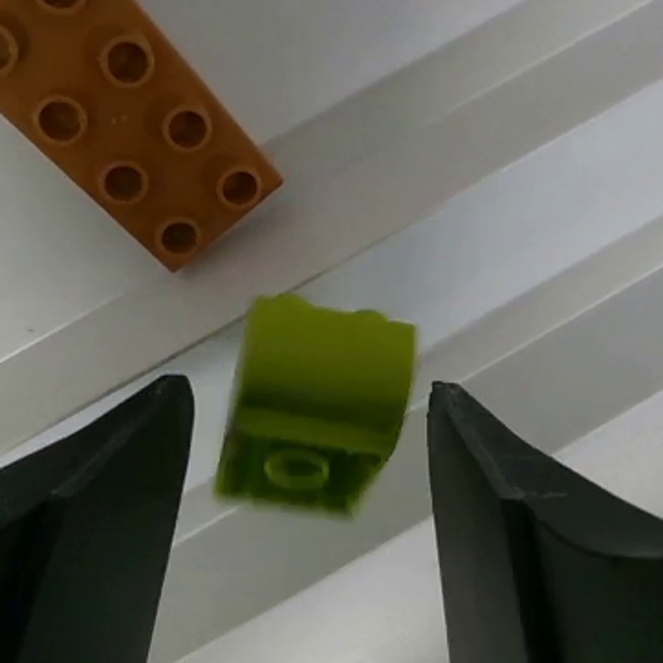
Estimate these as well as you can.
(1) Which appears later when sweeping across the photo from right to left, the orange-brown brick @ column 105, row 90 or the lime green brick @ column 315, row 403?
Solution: The orange-brown brick
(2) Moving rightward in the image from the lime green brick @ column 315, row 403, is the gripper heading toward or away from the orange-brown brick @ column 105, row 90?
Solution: Away from
